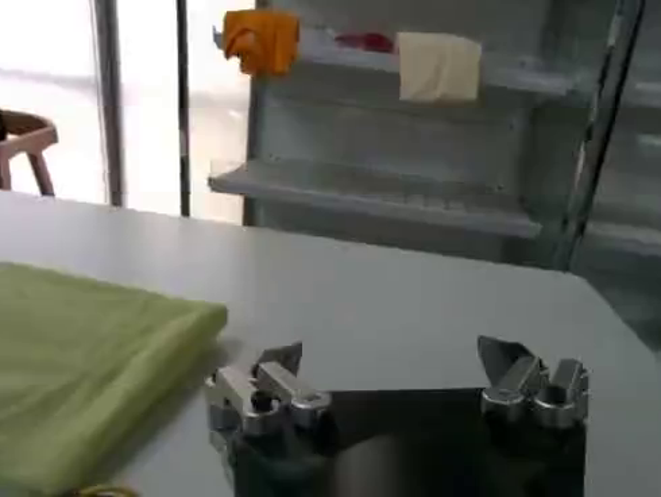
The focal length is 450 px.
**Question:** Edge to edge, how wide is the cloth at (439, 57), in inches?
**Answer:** approx. 7.5 in

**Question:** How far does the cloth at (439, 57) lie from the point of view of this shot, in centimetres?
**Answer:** approx. 107.0 cm

